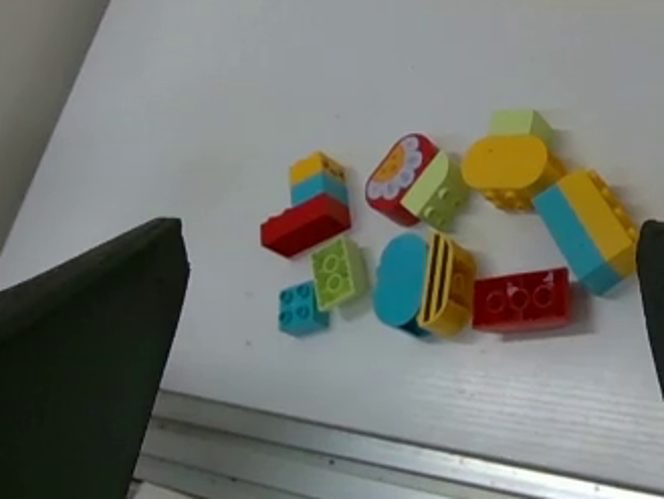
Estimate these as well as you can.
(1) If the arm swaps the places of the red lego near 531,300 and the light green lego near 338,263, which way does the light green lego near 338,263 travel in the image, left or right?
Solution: Right
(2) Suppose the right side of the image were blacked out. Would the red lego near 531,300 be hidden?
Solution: Yes
